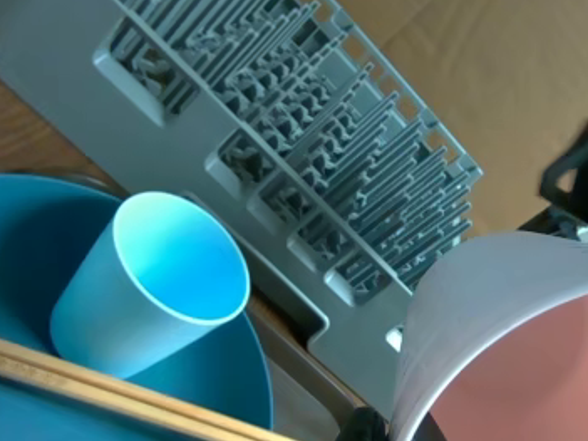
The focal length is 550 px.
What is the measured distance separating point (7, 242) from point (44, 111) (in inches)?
5.14

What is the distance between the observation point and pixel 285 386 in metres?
0.399

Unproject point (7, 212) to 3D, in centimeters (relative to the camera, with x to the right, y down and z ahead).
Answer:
(-14.0, -0.4, 29.6)

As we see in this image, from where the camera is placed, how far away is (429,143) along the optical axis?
818 millimetres

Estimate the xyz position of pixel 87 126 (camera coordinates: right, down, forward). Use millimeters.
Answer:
(-137, -63, 398)

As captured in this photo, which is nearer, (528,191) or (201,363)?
(201,363)

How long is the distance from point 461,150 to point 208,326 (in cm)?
64.2

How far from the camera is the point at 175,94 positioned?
38.4 cm

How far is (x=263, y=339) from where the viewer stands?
403 mm

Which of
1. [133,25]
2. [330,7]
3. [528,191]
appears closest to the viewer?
[133,25]

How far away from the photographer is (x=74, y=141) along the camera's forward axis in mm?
406

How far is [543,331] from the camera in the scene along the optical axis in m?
0.141

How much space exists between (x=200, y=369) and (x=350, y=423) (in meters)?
0.263

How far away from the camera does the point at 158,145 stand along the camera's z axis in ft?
1.291

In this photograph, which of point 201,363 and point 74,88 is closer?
point 201,363

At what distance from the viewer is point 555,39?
2.612 feet

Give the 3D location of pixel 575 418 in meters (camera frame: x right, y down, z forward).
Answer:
(0.076, 0.053, 0.134)

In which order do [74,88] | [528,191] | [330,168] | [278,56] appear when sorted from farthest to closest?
[528,191] → [278,56] → [330,168] → [74,88]

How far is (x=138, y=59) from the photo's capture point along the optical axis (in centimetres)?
38.1

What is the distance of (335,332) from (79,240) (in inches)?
7.83

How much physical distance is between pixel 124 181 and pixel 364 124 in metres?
0.385

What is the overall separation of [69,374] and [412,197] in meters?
0.486

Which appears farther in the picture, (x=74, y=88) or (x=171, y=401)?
(x=74, y=88)
